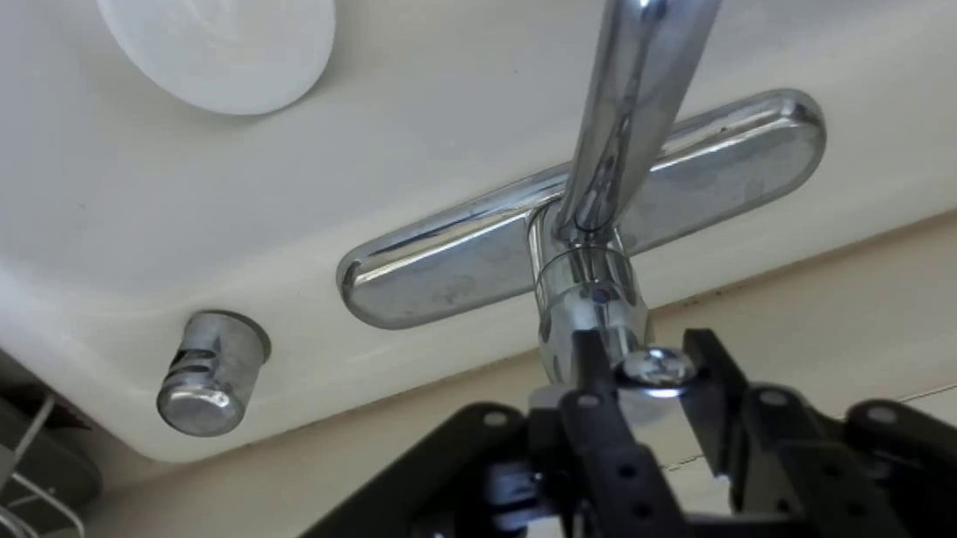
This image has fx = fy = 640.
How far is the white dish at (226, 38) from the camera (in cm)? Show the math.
Physical size ≈ 12.7 cm
Opposite edges: (121, 46), (332, 46)
Apparent size = 332 − 121 = 211 px
Distance = focal length × physical size / apparent size = 640 × 12.7 / 211 = 38.5 cm
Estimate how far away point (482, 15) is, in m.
0.42
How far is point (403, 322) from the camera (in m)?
0.35
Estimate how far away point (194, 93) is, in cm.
41.6
